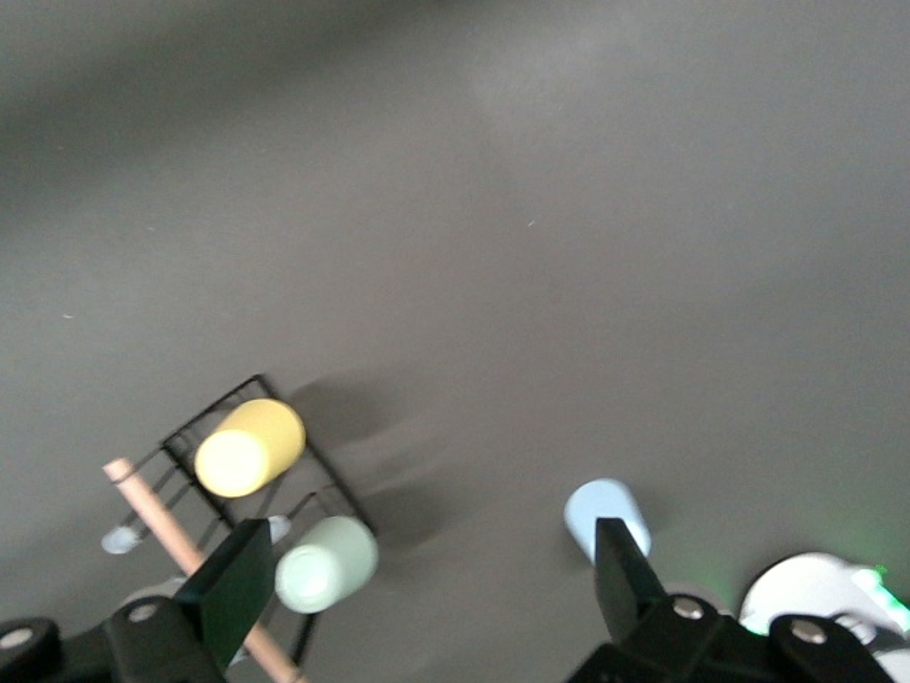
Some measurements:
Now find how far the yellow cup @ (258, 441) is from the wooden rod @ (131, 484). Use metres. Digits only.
0.097
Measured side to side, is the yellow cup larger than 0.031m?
yes
